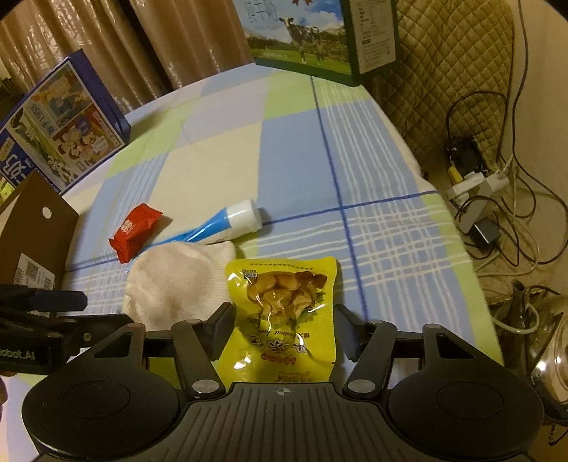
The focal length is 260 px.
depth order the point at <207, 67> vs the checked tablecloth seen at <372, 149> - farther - the point at <207, 67>
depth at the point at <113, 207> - 12.7 inches
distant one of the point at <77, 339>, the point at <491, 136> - the point at <491, 136>
